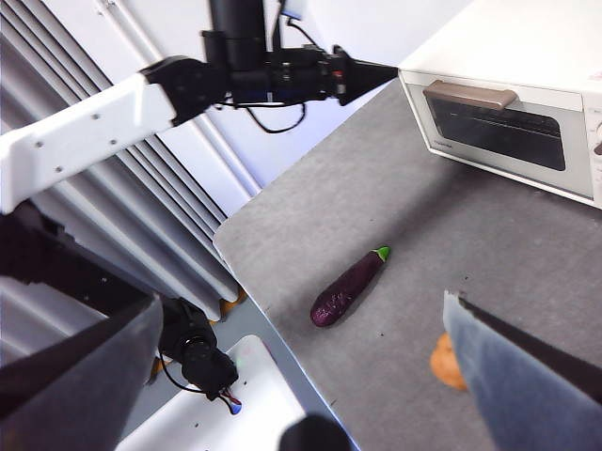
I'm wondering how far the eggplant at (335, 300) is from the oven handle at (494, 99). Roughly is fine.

34cm

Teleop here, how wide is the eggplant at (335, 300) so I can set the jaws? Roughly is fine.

4cm

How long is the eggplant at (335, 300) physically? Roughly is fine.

17cm

